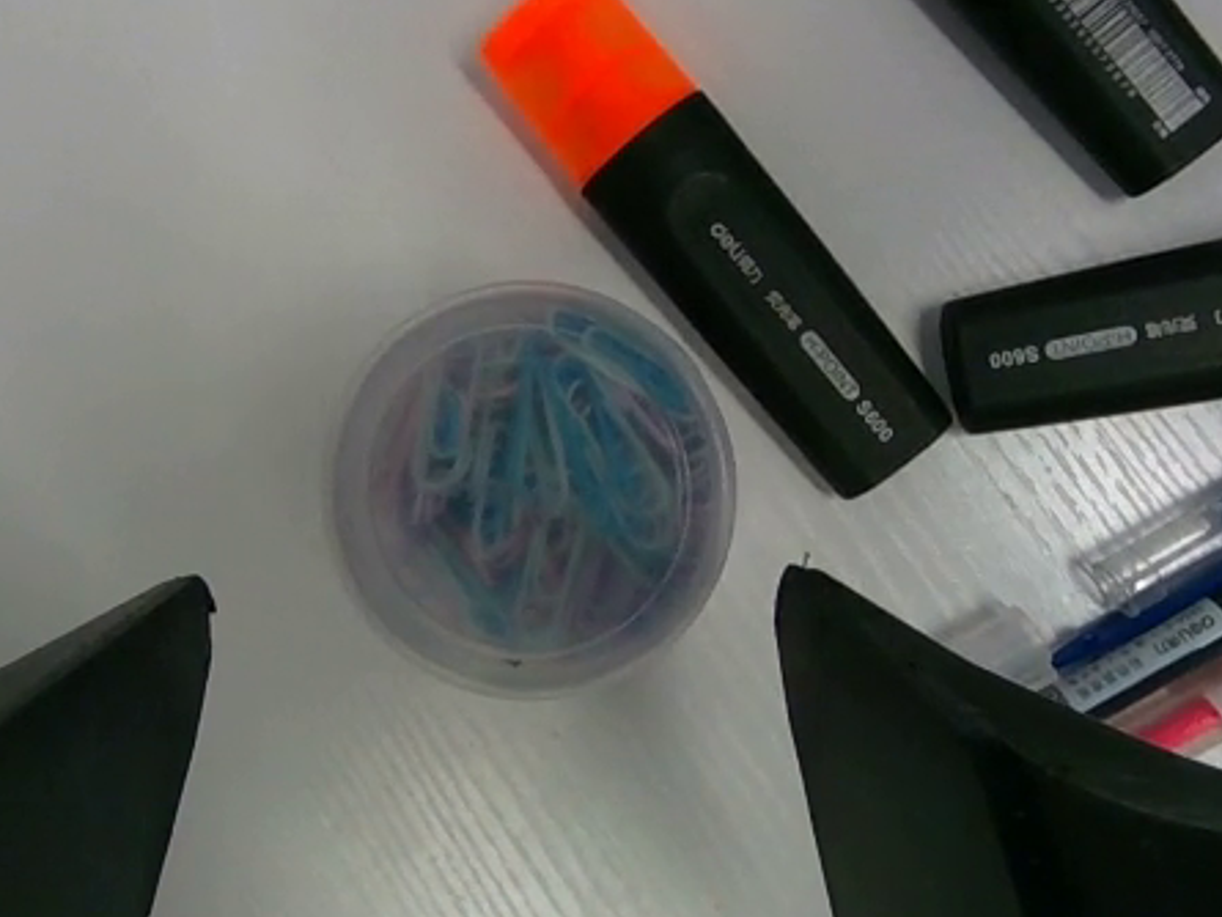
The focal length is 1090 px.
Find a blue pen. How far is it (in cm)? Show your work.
Pixel: (1212, 544)
Edge pixels: (1151, 528), (1192, 602)
Span in pixels = √((1192 − 1151)² + (602 − 528)²) = 85 px
Real span ≈ 1.4 cm
Distance = focal length × real span / span in pixels = 1090 × 1.4 / 85 = 18.0 cm
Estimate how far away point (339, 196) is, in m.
0.21
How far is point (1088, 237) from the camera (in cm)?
19.0
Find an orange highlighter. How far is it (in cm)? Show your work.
Pixel: (649, 149)
Edge pixels: (523, 0), (908, 462)
Span in pixels = √((908 − 523)² + (462 − 0)²) = 601 px
Real span ≈ 10.4 cm
Distance = focal length × real span / span in pixels = 1090 × 10.4 / 601 = 18.9 cm
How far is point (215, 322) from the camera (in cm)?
21.1
